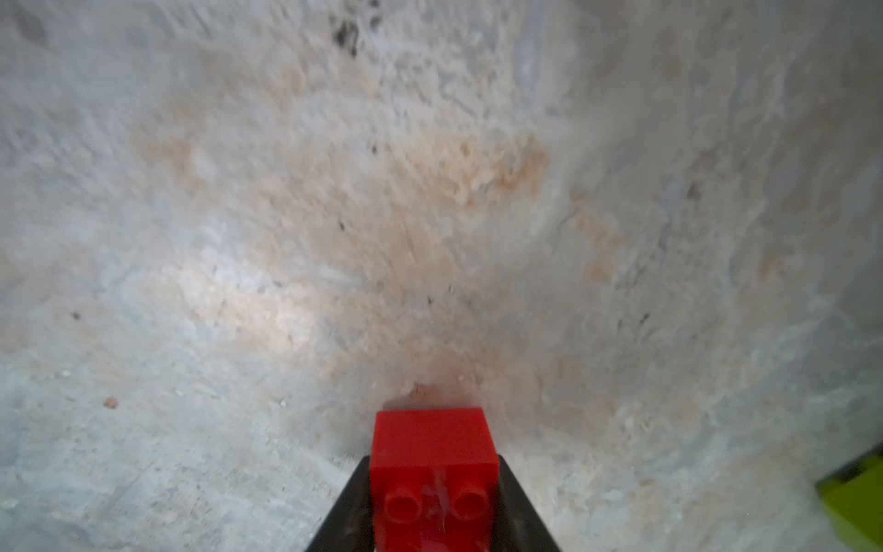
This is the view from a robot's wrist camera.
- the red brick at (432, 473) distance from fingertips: 0.021 meters
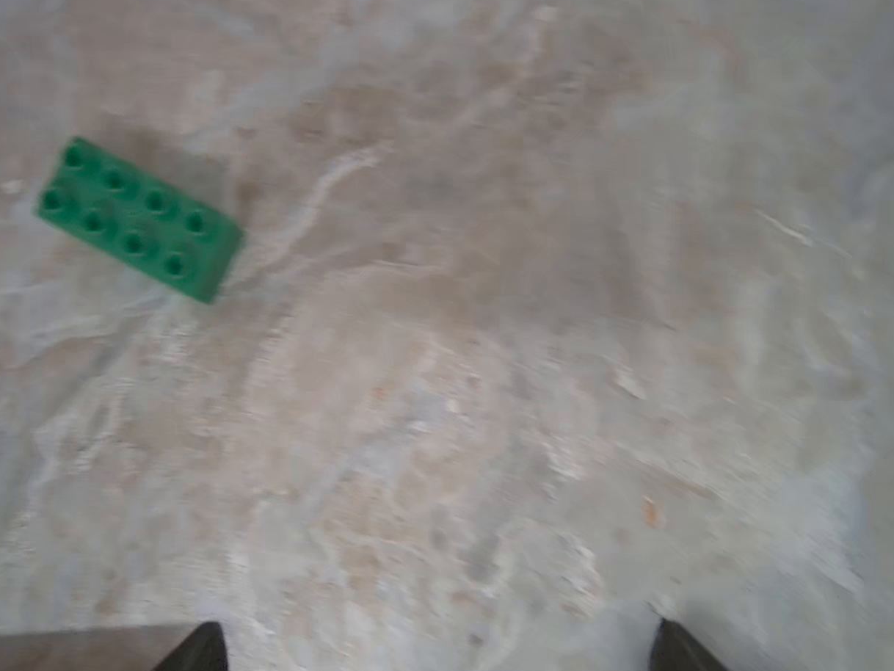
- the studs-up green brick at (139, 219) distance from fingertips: 0.172 meters
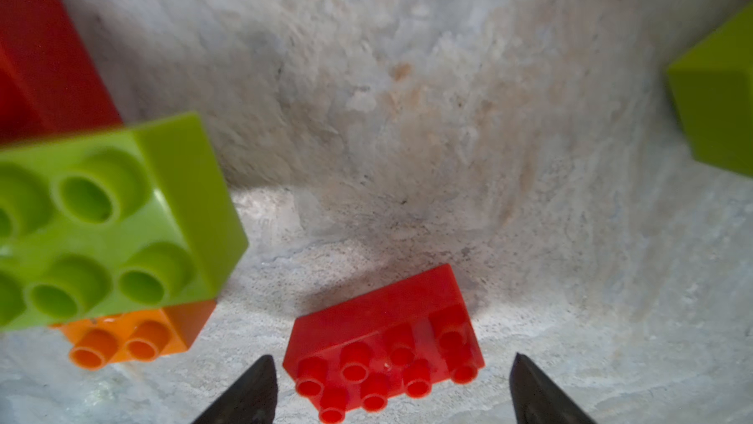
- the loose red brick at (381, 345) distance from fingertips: 0.010 meters
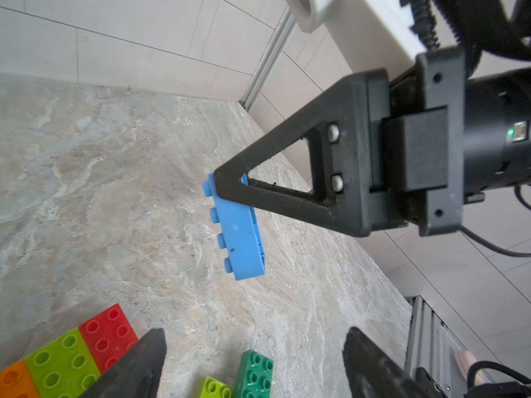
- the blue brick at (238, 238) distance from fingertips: 0.057 meters
